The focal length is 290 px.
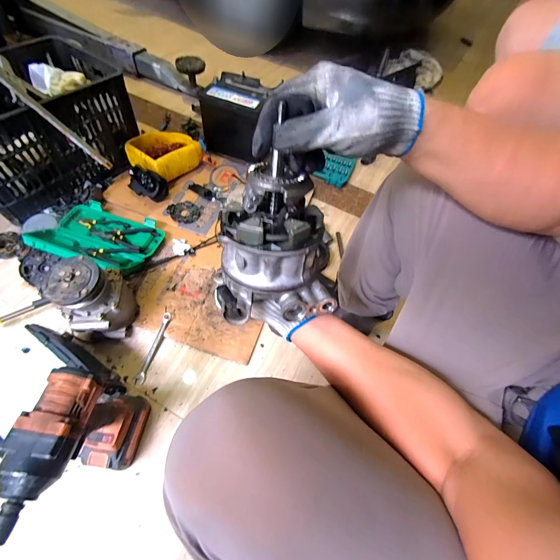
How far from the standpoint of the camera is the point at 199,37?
64.64 inches

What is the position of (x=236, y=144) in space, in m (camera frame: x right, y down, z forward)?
(-0.183, -0.577, 1.226)

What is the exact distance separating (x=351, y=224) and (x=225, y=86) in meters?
0.648

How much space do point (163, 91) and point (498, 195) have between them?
1.512 metres

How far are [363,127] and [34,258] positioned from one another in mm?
885

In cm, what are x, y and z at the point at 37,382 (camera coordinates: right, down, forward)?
(-45.7, 19.3, 54.4)

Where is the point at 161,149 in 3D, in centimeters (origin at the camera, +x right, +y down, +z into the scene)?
(-40.4, -44.5, 98.7)

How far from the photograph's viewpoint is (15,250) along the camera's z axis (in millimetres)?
811

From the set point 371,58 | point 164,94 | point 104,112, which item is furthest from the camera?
point 371,58

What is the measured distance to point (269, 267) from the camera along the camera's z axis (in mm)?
289

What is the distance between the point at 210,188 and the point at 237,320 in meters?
0.812

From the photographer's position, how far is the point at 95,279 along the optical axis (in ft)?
1.922

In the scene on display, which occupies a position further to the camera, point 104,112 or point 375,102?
point 104,112

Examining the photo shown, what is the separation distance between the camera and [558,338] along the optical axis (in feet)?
1.095

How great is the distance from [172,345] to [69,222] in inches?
19.81

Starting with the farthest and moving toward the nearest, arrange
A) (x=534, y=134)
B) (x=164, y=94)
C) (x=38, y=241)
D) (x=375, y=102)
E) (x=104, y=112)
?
1. (x=164, y=94)
2. (x=104, y=112)
3. (x=38, y=241)
4. (x=534, y=134)
5. (x=375, y=102)

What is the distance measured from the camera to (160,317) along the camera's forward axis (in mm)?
748

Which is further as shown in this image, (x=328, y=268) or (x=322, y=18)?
(x=322, y=18)

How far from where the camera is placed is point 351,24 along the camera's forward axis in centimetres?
146.5

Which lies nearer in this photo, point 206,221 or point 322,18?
point 206,221

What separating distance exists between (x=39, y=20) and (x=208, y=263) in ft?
5.338

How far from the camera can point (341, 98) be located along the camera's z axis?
0.237 m

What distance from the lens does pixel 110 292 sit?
2.099 feet
